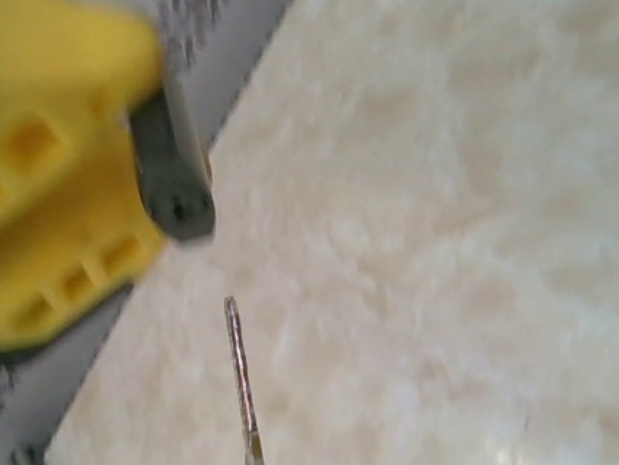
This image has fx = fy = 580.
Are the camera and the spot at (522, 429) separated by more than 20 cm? Yes
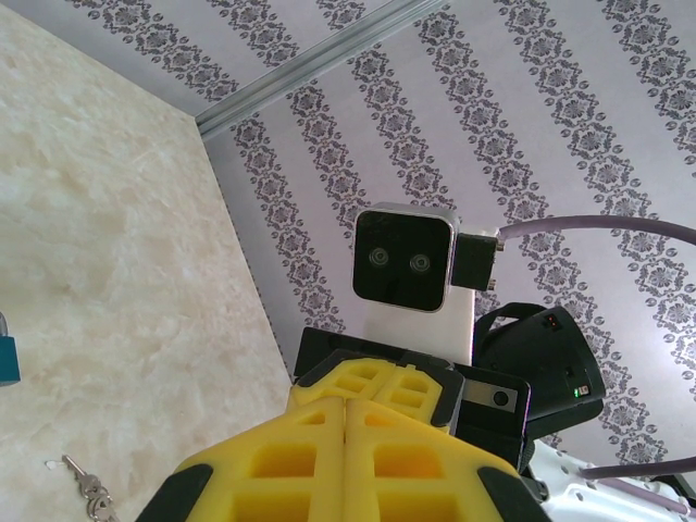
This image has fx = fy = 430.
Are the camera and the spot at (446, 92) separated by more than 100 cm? No
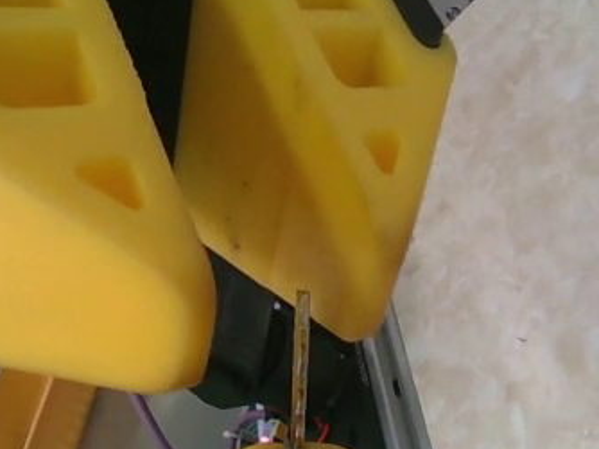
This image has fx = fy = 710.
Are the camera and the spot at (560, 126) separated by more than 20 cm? Yes
